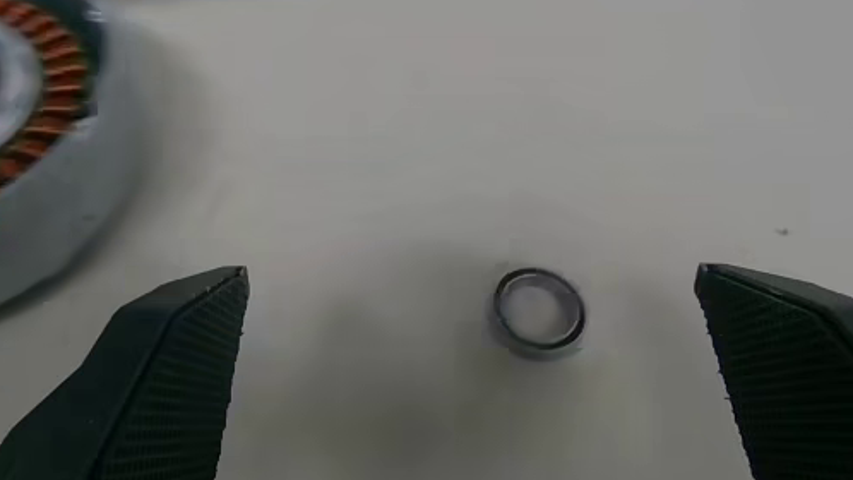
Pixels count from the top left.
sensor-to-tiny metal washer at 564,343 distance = 0.133 m
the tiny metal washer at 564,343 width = 0.019 m
